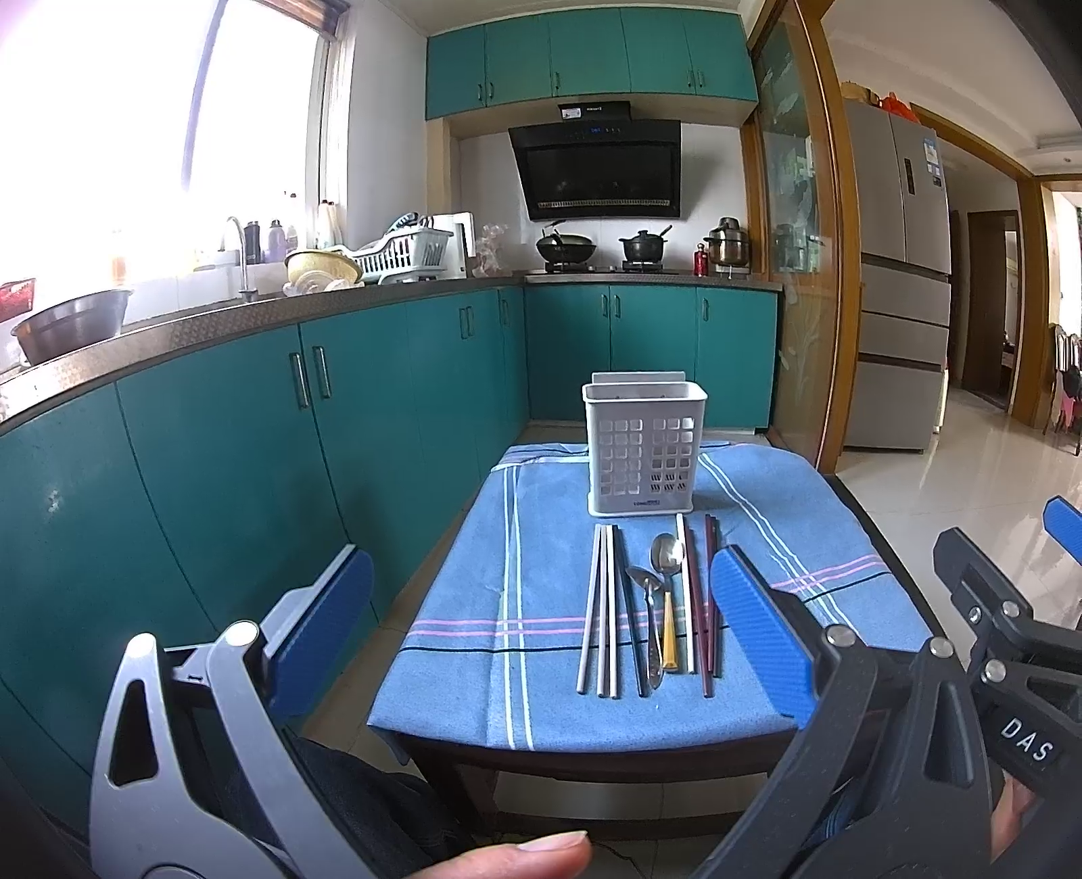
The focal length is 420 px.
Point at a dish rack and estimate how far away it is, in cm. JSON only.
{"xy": [406, 254], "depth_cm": 113.8}
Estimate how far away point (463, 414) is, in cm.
134.9
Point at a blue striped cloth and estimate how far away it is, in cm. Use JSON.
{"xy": [542, 582], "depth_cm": 40.8}
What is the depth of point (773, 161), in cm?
154.9
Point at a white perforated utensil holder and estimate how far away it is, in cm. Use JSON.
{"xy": [643, 455], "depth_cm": 48.1}
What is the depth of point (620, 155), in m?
1.82
